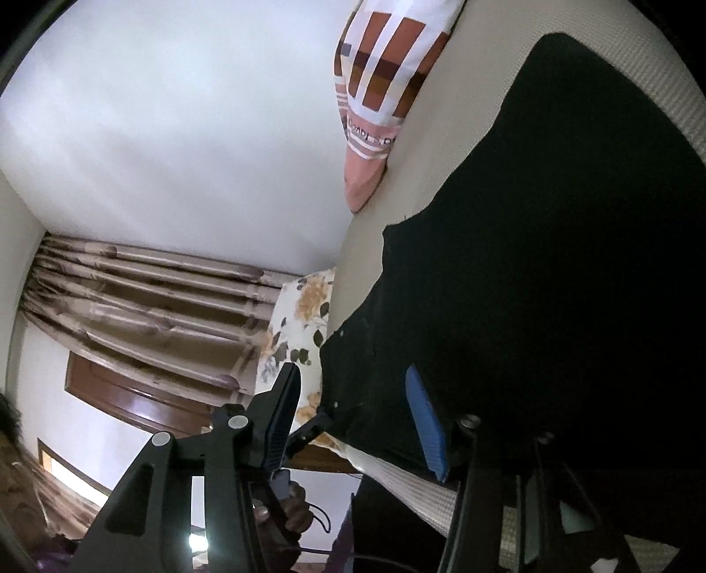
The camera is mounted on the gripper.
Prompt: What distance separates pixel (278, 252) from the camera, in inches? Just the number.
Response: 47.8

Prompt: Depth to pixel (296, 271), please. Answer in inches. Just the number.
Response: 54.2

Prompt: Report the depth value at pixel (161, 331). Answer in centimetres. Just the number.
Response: 115.9

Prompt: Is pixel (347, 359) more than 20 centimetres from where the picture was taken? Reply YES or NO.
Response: YES.

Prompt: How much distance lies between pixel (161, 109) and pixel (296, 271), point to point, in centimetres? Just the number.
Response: 100.7

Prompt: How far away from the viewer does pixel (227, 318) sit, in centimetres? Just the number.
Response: 120.6

